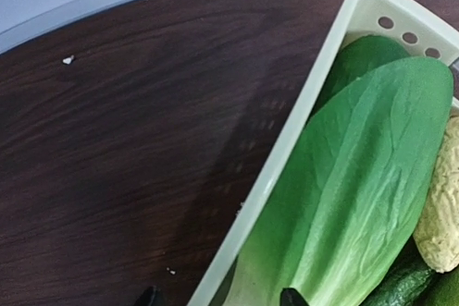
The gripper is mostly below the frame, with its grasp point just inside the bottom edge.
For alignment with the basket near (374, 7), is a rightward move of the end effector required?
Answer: yes
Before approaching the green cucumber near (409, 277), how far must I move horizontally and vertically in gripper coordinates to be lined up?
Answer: right by 4.2 inches / down by 1.7 inches
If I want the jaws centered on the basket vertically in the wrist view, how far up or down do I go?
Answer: up by 3.6 inches
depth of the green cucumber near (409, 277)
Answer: approx. 5.6 inches
